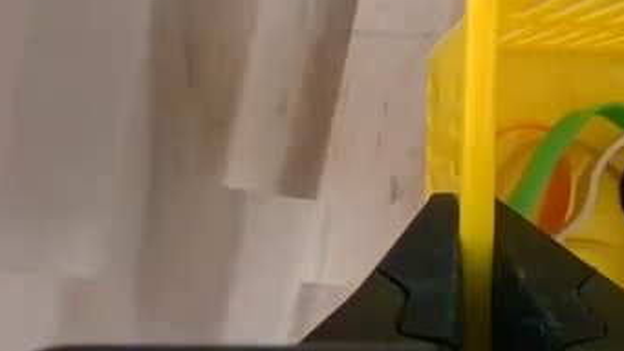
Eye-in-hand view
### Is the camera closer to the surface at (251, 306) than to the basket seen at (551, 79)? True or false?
False

